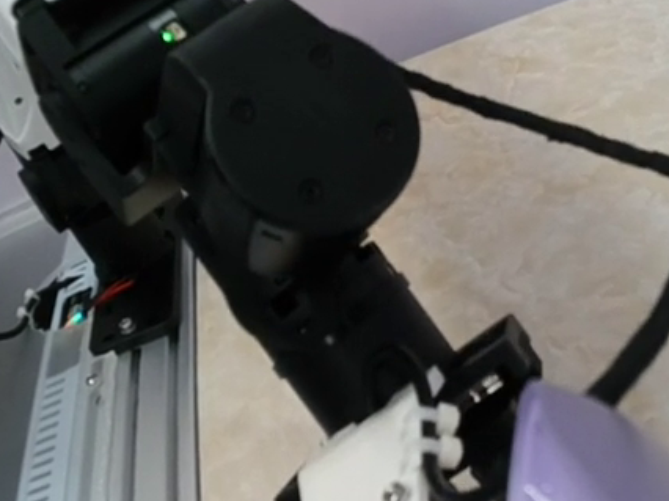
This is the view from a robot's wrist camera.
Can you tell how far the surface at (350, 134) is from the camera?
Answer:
~8.2 in.
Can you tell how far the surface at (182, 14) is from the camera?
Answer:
~11.1 in.
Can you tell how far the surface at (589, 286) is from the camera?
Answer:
~17.4 in.
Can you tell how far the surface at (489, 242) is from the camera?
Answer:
~19.9 in.
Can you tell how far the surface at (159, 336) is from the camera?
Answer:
~21.9 in.
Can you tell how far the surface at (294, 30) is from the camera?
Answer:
~8.4 in.
